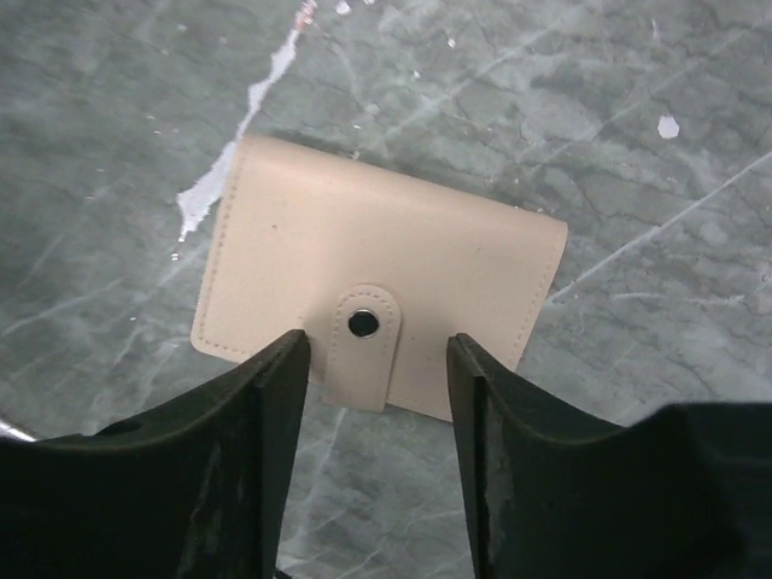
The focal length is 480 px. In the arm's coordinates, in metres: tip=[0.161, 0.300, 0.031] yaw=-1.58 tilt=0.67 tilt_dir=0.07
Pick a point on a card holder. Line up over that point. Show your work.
Card holder: at (381, 262)
Going straight down, the gripper lands at: (385, 339)
Gap right in the image ~ -0.001 m
Gap up in the image ~ 0.025 m
Image right, in the arm's axes = (cos(yaw), sin(yaw)) = (cos(-1.58), sin(-1.58)) = (-0.009, -1.000)
Image up, in the arm's axes = (-sin(yaw), cos(yaw)) = (1.000, -0.009)
Move = gap right * image right + gap up * image up = -0.001 * (-0.009, -1.000) + 0.025 * (1.000, -0.009) = (0.025, 0.001) m
Target = tip + move = (0.161, 0.300) + (0.025, 0.001) = (0.186, 0.301) m
Distance to move = sqrt(0.025**2 + 0.001**2) = 0.025 m
Lined up before moving (within 0.02 m)? 0.025 >= 0.02, so no
